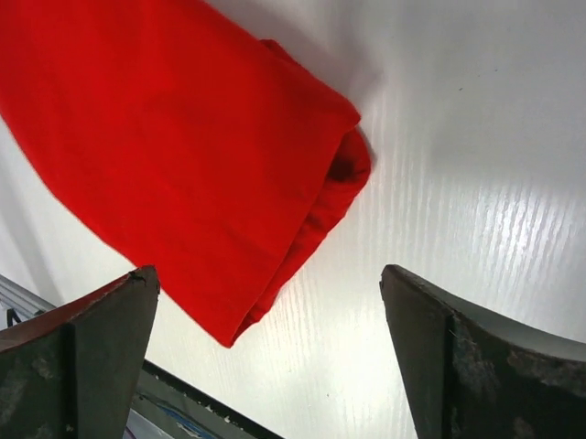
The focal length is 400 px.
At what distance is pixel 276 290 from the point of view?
27.1cm

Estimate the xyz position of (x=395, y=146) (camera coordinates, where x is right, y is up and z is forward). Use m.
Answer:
(0.048, 0.034, 0.190)

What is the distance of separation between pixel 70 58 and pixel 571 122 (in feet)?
0.985

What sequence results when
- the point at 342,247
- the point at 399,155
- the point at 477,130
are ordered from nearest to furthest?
1. the point at 477,130
2. the point at 399,155
3. the point at 342,247

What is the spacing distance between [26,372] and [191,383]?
0.400 meters

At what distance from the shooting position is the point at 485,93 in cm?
16.1

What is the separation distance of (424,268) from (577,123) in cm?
9.3

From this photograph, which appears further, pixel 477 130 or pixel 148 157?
pixel 148 157

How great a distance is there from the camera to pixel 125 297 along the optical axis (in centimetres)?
11.3

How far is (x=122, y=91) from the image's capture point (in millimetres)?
259

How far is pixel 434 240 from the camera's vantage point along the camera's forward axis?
7.89 inches

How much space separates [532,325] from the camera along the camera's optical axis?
0.632 ft

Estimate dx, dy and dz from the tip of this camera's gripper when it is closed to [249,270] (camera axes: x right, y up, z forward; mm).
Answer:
(-21, -15, 120)

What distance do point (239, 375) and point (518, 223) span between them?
0.278 metres

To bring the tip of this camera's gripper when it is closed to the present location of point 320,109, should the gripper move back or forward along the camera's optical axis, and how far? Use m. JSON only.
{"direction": "forward", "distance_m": 0.041}

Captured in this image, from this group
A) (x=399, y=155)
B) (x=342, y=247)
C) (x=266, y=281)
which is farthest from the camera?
(x=266, y=281)

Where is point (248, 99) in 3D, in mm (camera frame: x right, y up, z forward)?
(-23, 63, 206)

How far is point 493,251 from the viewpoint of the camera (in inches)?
7.36

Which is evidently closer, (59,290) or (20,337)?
(20,337)

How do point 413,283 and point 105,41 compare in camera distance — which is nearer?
point 413,283

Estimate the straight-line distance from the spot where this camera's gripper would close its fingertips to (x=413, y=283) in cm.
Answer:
5.3

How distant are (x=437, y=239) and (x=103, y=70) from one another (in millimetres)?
236

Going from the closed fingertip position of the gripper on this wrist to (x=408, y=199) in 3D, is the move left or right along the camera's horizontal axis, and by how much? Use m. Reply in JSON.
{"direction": "right", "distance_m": 0.066}

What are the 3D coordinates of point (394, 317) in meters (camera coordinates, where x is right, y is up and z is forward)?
(0.034, -0.033, 0.135)

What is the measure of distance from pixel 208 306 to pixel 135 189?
10.9 centimetres

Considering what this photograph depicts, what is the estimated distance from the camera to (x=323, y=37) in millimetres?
186

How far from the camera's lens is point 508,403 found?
0.071 metres
